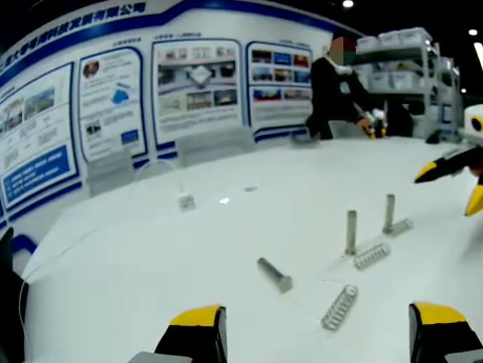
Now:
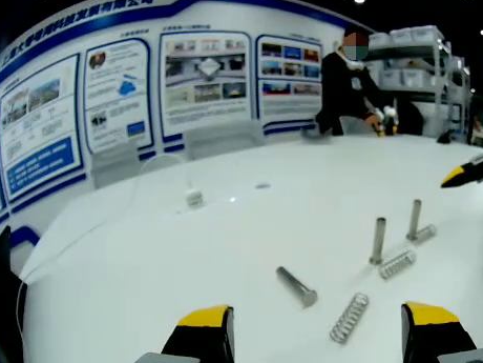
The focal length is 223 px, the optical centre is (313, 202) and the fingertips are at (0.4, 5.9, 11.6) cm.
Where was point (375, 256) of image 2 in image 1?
[349, 247]
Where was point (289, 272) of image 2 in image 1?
[270, 263]
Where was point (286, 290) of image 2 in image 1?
[266, 280]
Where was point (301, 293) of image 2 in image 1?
[279, 280]
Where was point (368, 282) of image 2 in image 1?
[342, 272]
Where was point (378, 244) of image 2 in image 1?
[351, 236]
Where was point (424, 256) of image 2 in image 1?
[399, 247]
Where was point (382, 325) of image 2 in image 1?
[365, 314]
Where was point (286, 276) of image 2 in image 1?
[266, 266]
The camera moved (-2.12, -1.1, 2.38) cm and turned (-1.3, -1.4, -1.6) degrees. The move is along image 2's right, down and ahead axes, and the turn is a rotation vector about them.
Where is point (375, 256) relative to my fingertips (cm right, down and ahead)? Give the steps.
Match in image 1: (349, 247)
Lens distortion: too large to triangulate
Estimated depth ~ 24.9 cm
Right of the camera ~ 7.3 cm
Down from the camera ~ 6.3 cm
Offset = (right, down, depth) - fingertips = (7.3, 6.3, 24.9) - (0.4, 5.9, 11.6) = (6.9, 0.4, 13.3) cm
Between the fingers? no
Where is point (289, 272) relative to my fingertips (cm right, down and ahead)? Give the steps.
Match in image 1: (270, 263)
Lens distortion: small
With the camera's turn undone = (270, 263) rotated by (1.3, 1.4, 1.6) degrees = (274, 256)
Parallax in y = 256 - 272 = -16 px
Pixels from centre = 256 - 202 = 54 px
Depth = (focal length * move down - pixels from centre * move ahead) / parallax = (223 * (-1.1) - 54 * 2.38) / (-16) = (-245.3 - 128.52) / (-16) = -373.82 / (-16) = 23.4 cm
Right of the camera ~ -2.6 cm
Down from the camera ~ 7.7 cm
Offset = (right, down, depth) - fingertips = (-2.6, 7.7, 23.4) - (0.4, 5.9, 11.6) = (-3.0, 1.8, 11.8) cm
Between the fingers? no
